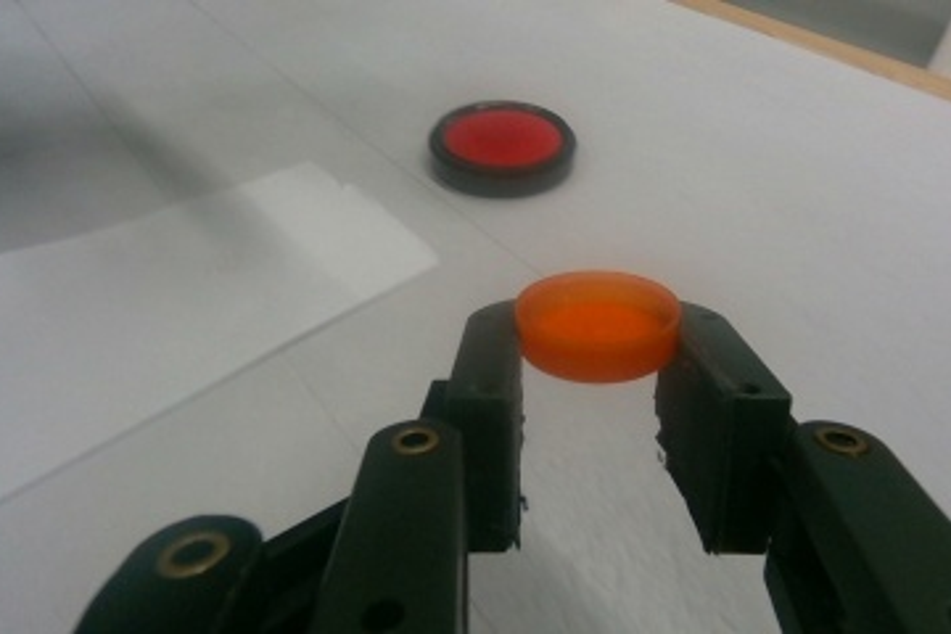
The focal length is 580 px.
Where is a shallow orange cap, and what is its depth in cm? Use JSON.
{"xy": [598, 318], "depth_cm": 10.8}
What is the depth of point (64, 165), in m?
0.257
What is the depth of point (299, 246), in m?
0.226
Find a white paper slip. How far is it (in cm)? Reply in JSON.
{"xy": [136, 310], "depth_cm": 19.8}
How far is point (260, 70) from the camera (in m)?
0.333
